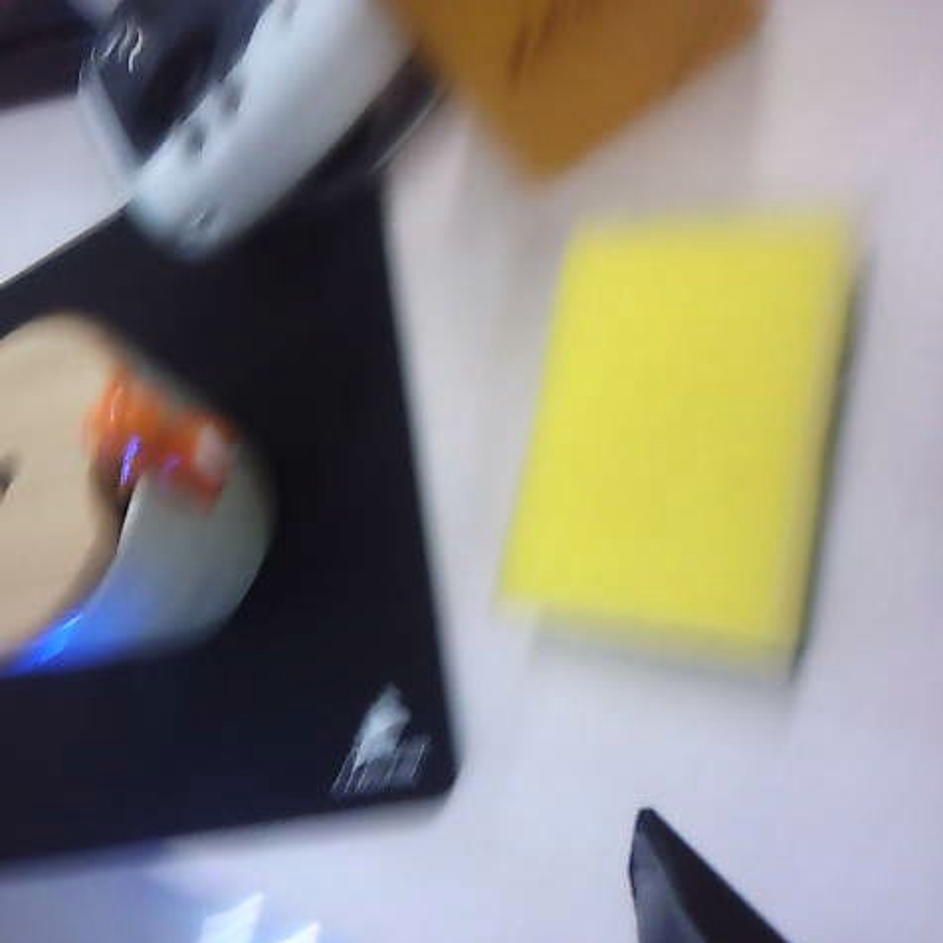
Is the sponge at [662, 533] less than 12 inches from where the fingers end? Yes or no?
yes
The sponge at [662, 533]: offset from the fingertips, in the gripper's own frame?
right by 3.0 inches, then down by 1.6 inches, then forward by 4.4 inches
